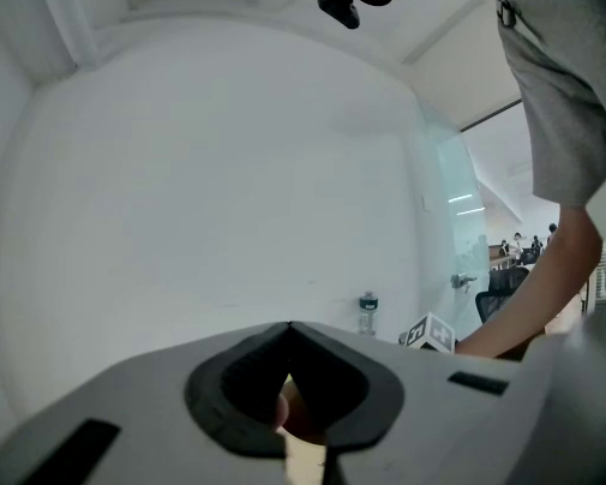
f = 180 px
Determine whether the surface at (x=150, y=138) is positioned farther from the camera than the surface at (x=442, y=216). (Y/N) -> N
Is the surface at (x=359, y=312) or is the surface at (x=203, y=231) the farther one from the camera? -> The surface at (x=359, y=312).
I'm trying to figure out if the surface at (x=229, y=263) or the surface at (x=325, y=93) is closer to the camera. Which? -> Going with the surface at (x=229, y=263).
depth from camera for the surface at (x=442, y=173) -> 42.2 in.
